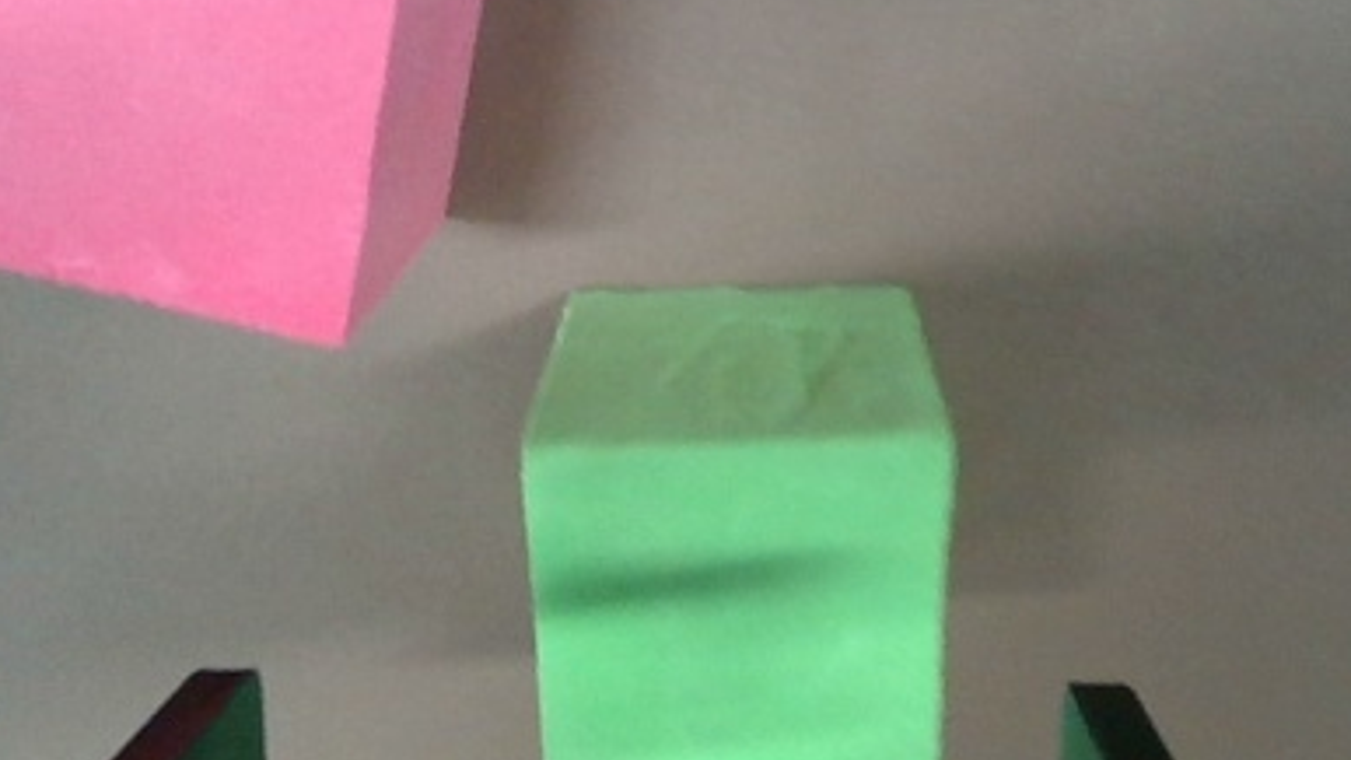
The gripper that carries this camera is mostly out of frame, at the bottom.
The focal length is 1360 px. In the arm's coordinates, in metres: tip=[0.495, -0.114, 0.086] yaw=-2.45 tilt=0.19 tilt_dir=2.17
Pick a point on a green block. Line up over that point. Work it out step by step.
Green block: pixel (743, 450)
Where the gripper would land: (680, 613)
Error right in the picture ≈ 0.010 m
Error up in the picture ≈ 0.026 m
Picture right, in the arm's axes = (cos(yaw), sin(yaw)) = (cos(-2.45), sin(-2.45)) = (-0.770, -0.638)
Picture up, in the arm's axes = (-sin(yaw), cos(yaw)) = (0.638, -0.770)
Move = error right * picture right + error up * picture up = 0.010 * (-0.770, -0.638) + 0.026 * (0.638, -0.770) = (0.009, -0.026) m
Goal = tip + move = (0.495, -0.114) + (0.009, -0.026) = (0.504, -0.140) m
Distance to move = sqrt(0.009^2 + (-0.026)^2) = 0.028 m
Lined up already (within 0.02 m)? 0.028 >= 0.02, so no
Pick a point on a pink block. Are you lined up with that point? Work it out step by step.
Pink block: pixel (197, 29)
Where the gripper would land: (680, 613)
Error right in the picture ≈ -0.059 m
Error up in the picture ≈ 0.084 m
Picture right, in the arm's axes = (cos(yaw), sin(yaw)) = (cos(-2.45), sin(-2.45)) = (-0.770, -0.638)
Picture up, in the arm's axes = (-sin(yaw), cos(yaw)) = (0.638, -0.770)
Move = error right * picture right + error up * picture up = -0.059 * (-0.770, -0.638) + 0.084 * (0.638, -0.770) = (0.099, -0.027) m
Goal = tip + move = (0.495, -0.114) + (0.099, -0.027) = (0.594, -0.141) m
Distance to move = sqrt(0.099^2 + (-0.027)^2) = 0.103 m
Lined up (within 0.02 m)? 0.103 >= 0.02, so no
